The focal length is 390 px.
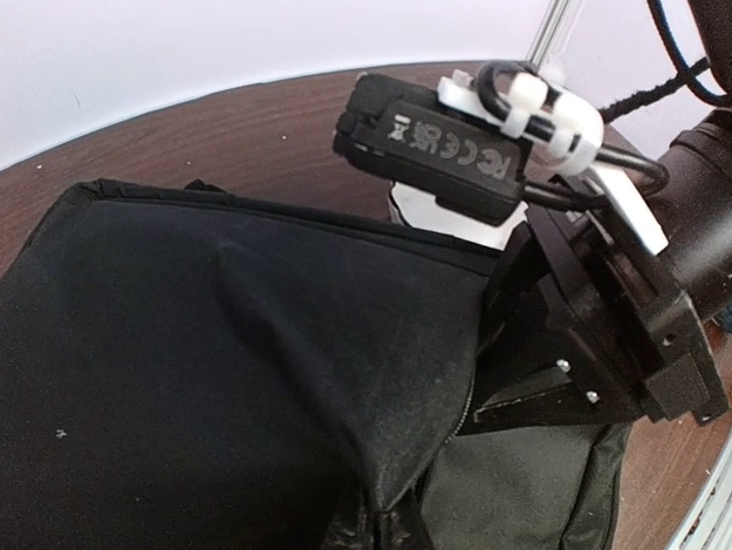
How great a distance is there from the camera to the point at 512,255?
0.145 meters

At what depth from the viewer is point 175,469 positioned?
0.123 metres

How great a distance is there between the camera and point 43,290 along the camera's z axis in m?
0.164

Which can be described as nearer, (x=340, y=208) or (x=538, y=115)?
(x=538, y=115)

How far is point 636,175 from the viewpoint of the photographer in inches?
3.59

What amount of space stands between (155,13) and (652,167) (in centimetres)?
51.2

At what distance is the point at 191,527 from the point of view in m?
0.116

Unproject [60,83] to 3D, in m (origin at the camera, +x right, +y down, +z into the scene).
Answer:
(-0.373, -0.235, 0.344)

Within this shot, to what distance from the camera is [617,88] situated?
2.077 feet

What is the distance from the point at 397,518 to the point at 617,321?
0.081m

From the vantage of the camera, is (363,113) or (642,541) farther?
(642,541)

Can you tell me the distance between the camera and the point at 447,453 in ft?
0.564

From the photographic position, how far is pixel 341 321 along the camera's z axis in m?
0.162

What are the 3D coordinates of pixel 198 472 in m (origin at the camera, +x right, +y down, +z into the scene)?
(-0.062, 0.072, 0.125)

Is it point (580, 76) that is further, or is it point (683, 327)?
point (580, 76)

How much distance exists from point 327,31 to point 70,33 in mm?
351

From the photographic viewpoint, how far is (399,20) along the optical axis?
21.46 inches

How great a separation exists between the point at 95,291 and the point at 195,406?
86mm

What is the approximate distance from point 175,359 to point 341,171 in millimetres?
297

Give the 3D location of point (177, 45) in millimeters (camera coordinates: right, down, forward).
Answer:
(-239, -292, 404)

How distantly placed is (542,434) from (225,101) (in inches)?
19.46

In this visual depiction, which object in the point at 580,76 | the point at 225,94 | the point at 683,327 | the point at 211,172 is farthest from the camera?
the point at 580,76

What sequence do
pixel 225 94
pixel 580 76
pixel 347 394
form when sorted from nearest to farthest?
pixel 347 394 < pixel 225 94 < pixel 580 76
